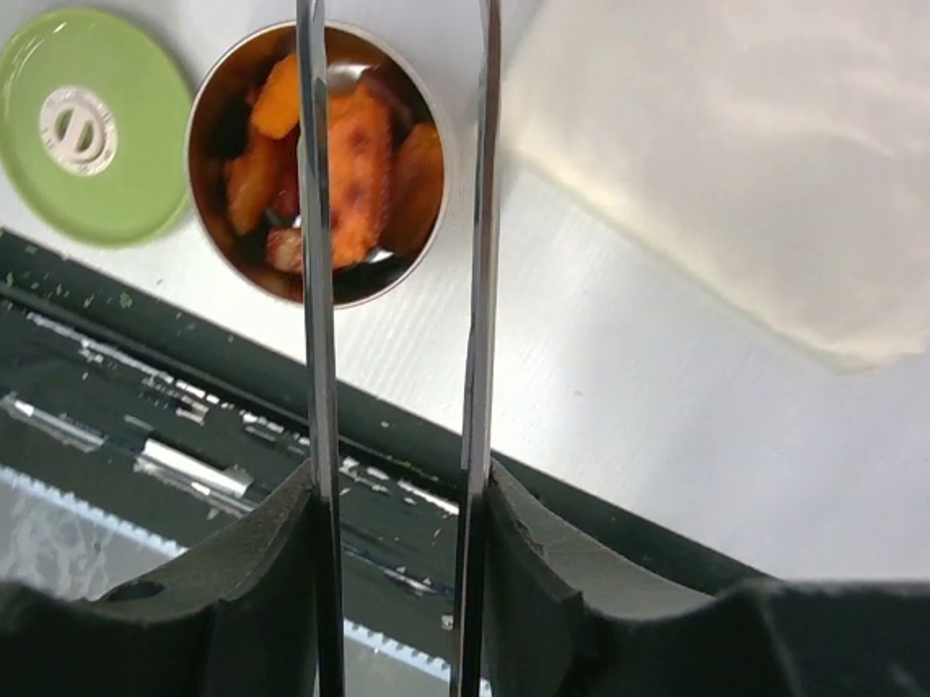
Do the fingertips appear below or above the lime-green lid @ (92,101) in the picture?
Below
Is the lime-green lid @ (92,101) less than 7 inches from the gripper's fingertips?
No
